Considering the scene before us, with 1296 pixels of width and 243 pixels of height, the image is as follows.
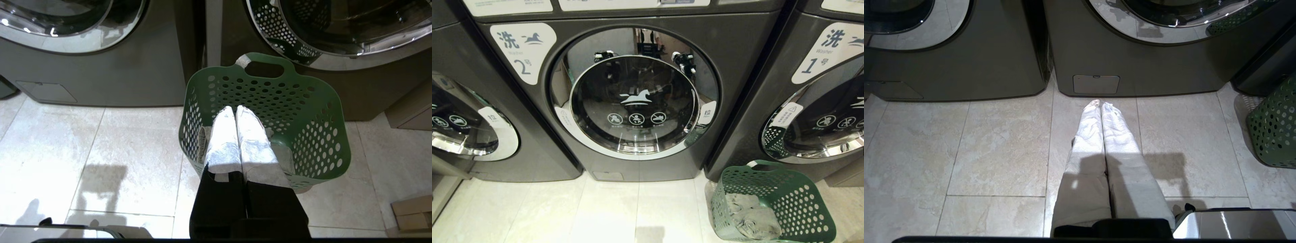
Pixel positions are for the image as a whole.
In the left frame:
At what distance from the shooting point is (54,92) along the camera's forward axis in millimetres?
781

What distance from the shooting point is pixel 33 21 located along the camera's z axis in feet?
1.760

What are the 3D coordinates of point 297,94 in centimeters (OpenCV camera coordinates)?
(23.1, -7.6, 62.4)

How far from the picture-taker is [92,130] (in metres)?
0.819

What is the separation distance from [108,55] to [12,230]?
0.456 m

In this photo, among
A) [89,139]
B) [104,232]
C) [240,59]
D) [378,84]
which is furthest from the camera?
[89,139]

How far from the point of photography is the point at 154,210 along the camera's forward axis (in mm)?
690

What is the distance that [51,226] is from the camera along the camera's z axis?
0.449 meters

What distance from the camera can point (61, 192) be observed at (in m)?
0.710

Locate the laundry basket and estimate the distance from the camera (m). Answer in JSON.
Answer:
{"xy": [313, 110], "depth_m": 0.636}

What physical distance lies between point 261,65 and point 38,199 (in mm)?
799

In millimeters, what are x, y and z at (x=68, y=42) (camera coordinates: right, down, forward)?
(-381, -203, 568)

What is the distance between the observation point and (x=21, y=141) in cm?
79.0

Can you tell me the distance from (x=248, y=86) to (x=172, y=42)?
0.237 metres

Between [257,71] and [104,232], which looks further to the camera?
[257,71]

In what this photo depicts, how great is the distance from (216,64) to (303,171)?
42.1cm

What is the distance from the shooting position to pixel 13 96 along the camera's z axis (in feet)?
2.896

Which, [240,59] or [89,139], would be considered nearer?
[240,59]

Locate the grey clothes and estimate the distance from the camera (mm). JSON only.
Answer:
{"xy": [287, 158], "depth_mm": 737}
